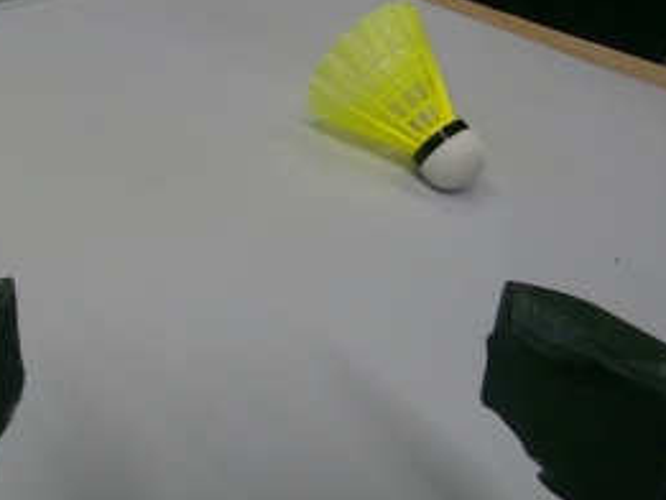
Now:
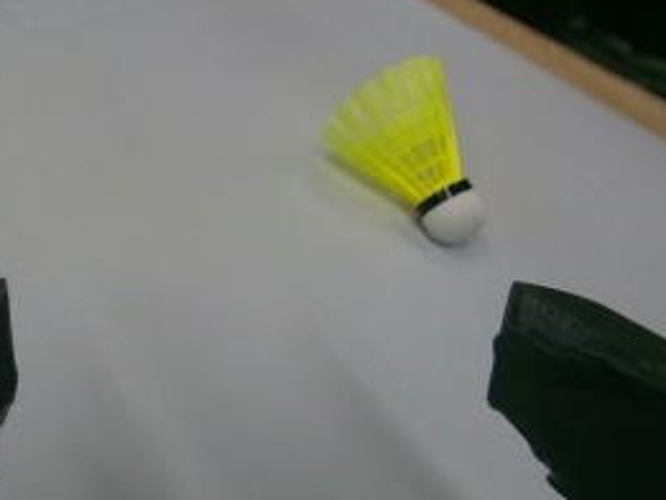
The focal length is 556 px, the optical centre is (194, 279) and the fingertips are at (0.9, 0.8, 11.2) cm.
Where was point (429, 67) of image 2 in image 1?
[406, 12]
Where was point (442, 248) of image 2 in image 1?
[445, 195]
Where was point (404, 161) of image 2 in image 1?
[394, 110]
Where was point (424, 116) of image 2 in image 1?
[409, 59]
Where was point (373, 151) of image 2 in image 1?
[361, 104]
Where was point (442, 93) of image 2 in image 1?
[423, 37]
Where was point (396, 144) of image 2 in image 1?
[384, 92]
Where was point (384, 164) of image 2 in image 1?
[373, 117]
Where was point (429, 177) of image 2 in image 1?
[423, 122]
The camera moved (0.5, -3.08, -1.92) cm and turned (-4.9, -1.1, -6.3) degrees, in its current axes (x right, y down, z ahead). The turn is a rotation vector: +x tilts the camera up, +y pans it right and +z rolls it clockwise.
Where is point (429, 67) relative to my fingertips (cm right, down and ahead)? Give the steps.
In image 1: (406, 12)
Lens distortion: small
Corrected for the turn = (406, 12) rotated by (4.9, 1.1, 6.3) degrees = (461, -24)
Shift in y = -24 − 67 = -91 px
Pixels from centre = -24 − 279 = -303 px
Depth = (focal length × move down − pixels from centre × move ahead) ÷ shift = (556 × (-3.08) − (-303) × (-1.92)) ÷ (-91) = (-1712.48 − 581.76) ÷ (-91) = -2294.24 ÷ (-91) = 25.2 cm
Right of the camera ≈ 10.8 cm
Down from the camera ≈ -9.7 cm
From the fingertips = (right, down, depth) − fingertips = (10.8, -9.7, 25.2) − (0.9, 0.8, 11.2) = (9.9, -10.5, 14.0) cm
Between the fingers? no
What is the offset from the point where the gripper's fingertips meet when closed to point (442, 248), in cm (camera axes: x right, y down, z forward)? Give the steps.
In image 1: (445, 195)
Lens distortion: small
Corrected for the turn = (445, 195) rotated by (4.9, 1.1, 6.3) degrees = (472, 174)
Shift in y = 174 − 248 = -74 px
Pixels from centre = 174 − 279 = -105 px
Depth = (focal length × move down − pixels from centre × move ahead) ÷ shift = (556 × (-3.08) − (-105) × (-1.92)) ÷ (-74) = (-1712.48 − 201.6) ÷ (-74) = -1914.08 ÷ (-74) = 25.9 cm
Right of the camera = (x − centre x) × depth ÷ focal length = (442 − 194) × 25.9 ÷ 556 = 11.6 cm
Down from the camera = (y − centre y) × depth ÷ focal length = (248 − 279) × 25.9 ÷ 556 = -1.4 cm
From the fingertips = (right, down, depth) − fingertips = (11.6, -1.4, 25.9) − (0.9, 0.8, 11.2) = (10.7, -2.2, 14.7) cm
Between the fingers? no
